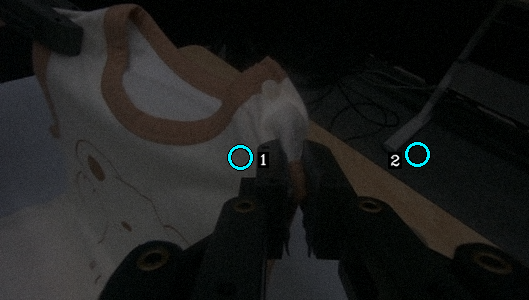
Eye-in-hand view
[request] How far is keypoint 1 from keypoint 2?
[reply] It's about 58.5 inches.
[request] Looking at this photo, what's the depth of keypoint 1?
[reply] 4.6 inches from the camera.
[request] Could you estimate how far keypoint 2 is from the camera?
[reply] About 54.1 inches.
